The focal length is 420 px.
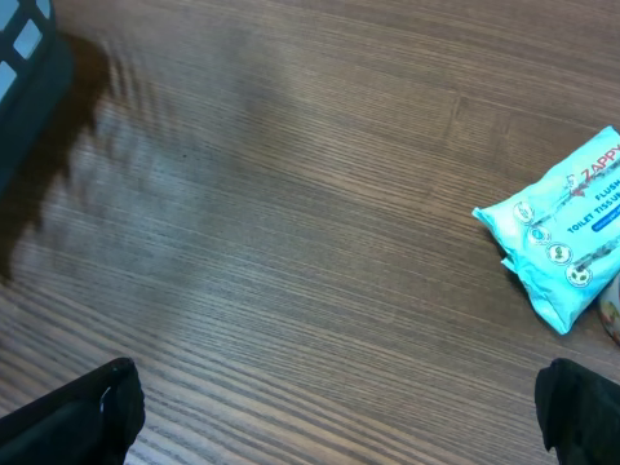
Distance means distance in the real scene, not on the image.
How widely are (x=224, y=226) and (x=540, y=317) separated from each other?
0.21 metres

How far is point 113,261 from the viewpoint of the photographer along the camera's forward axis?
0.900 ft

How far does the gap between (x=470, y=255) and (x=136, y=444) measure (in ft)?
0.74

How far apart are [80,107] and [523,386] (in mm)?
347

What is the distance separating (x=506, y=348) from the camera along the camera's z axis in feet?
0.79

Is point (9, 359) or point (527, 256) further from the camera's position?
point (9, 359)

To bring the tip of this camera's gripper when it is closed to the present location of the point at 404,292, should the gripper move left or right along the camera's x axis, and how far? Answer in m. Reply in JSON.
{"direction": "right", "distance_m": 0.051}

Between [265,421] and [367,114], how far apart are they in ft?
0.69

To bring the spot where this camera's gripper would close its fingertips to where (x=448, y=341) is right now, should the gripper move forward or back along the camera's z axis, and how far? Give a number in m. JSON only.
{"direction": "forward", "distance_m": 0.149}

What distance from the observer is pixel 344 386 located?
24.1 centimetres

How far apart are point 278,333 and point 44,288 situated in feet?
0.49

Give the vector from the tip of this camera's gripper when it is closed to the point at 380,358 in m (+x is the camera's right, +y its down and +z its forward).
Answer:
(0.034, 0.040, 0.149)

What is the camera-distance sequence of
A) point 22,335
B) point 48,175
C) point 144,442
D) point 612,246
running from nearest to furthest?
point 612,246 → point 144,442 → point 22,335 → point 48,175

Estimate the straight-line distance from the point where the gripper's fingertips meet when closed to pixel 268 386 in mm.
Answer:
162

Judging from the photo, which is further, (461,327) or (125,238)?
(125,238)

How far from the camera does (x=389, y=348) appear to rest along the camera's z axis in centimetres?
24.5

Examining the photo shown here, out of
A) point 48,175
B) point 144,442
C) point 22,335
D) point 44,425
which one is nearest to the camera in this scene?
point 44,425

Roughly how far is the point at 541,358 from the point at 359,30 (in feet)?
0.86

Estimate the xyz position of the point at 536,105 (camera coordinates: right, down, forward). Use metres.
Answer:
(0.164, -0.092, 0.288)

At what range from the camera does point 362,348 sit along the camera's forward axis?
24.7 cm

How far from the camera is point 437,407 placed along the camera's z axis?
23.3cm

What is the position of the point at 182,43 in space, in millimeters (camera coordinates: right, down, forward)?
(-95, -143, 324)

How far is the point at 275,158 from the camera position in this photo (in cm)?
28.9

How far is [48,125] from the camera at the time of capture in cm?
30.8

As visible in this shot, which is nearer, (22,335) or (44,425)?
(44,425)

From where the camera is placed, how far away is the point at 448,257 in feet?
0.85

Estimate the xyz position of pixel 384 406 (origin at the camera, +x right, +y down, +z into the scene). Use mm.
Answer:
(43, 99, 236)
